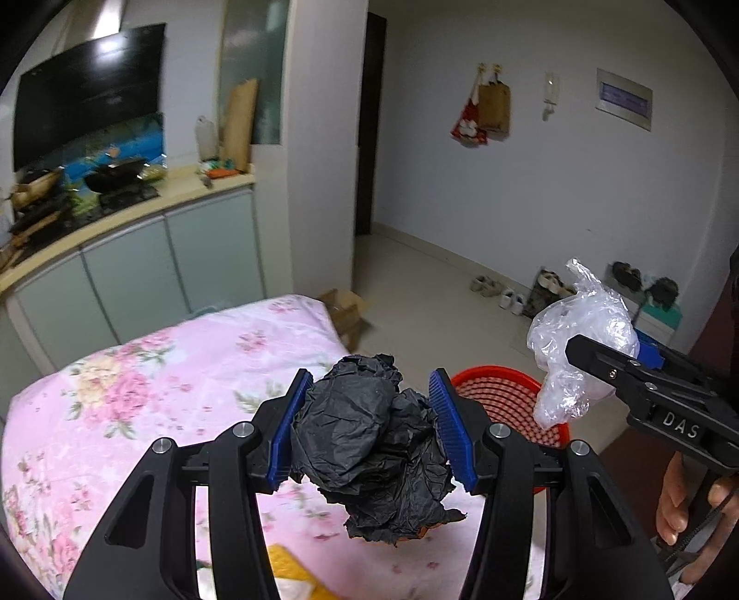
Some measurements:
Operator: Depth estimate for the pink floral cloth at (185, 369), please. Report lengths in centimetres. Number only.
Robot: 32.2
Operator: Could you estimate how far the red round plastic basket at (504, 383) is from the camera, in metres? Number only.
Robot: 0.397
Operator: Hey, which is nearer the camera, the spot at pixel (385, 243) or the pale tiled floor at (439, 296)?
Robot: pale tiled floor at (439, 296)
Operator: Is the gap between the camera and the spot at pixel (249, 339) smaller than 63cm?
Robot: Yes
